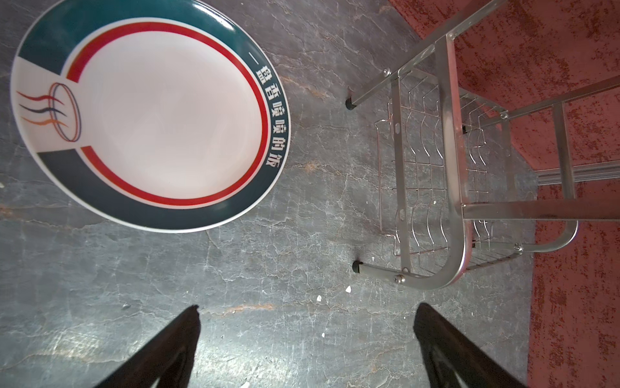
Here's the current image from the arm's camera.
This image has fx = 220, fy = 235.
Operator: In a selfie-style mirrored version of this photo, is the dish rack @ (453, 237) on the right side?
Robot: no
Operator: A person stands in front of the camera, facing it. Which of their hands, right or left, is farther from the dish rack @ (453, 237)?
Robot: right
Operator: Scanning sideways across the image, starting from which edge, left or right, would the plate @ (149, 104) turn up sooner?
Robot: left
